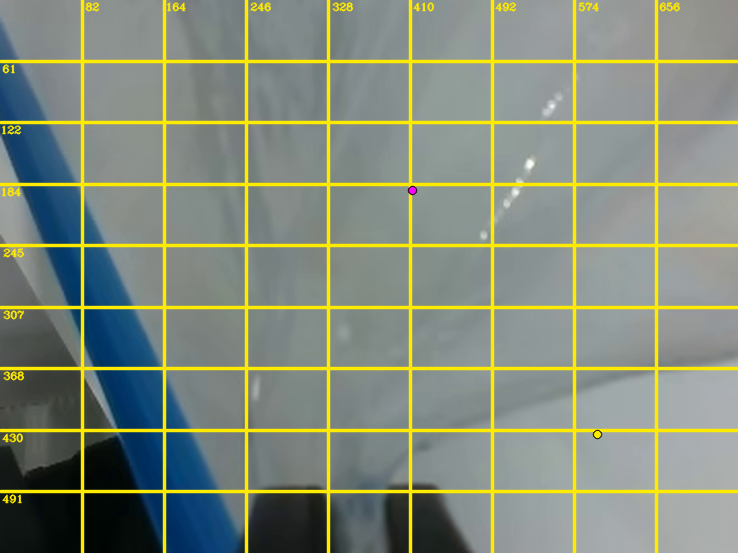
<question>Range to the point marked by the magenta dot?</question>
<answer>12.3 in.</answer>
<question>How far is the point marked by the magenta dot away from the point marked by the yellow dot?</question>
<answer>3.4 in.</answer>
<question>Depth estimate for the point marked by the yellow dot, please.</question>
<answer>10.0 in.</answer>
